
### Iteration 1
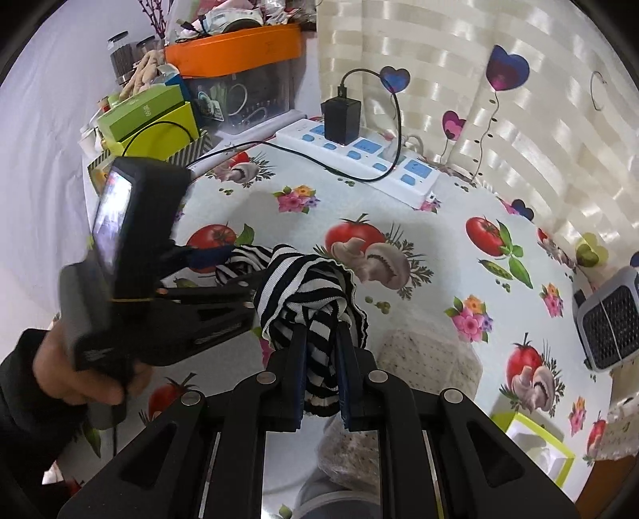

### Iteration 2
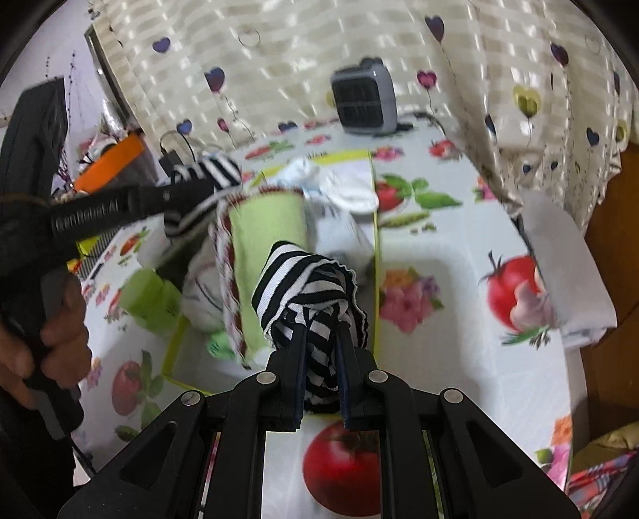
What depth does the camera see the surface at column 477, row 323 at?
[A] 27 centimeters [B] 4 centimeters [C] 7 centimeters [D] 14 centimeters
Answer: [D]
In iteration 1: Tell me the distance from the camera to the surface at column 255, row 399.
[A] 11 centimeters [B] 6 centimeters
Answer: [B]
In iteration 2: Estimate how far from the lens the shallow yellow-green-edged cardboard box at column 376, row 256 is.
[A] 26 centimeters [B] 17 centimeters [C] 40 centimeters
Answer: [B]
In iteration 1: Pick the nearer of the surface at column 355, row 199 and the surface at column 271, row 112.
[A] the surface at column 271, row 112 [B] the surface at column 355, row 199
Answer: [B]
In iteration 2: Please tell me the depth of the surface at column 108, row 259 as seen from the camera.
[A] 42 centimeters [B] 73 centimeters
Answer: [A]
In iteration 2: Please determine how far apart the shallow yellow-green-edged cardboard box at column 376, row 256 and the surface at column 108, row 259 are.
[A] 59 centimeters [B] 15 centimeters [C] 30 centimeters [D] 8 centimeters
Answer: [A]
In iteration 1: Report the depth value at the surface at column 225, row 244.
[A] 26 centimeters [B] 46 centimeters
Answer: [A]
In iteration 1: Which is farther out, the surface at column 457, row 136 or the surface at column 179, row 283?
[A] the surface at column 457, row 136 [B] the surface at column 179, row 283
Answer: [A]
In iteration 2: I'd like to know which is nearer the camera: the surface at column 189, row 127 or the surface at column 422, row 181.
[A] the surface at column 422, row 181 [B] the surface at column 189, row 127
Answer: [A]
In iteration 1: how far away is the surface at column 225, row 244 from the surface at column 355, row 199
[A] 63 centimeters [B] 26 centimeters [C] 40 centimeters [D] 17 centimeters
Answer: [D]
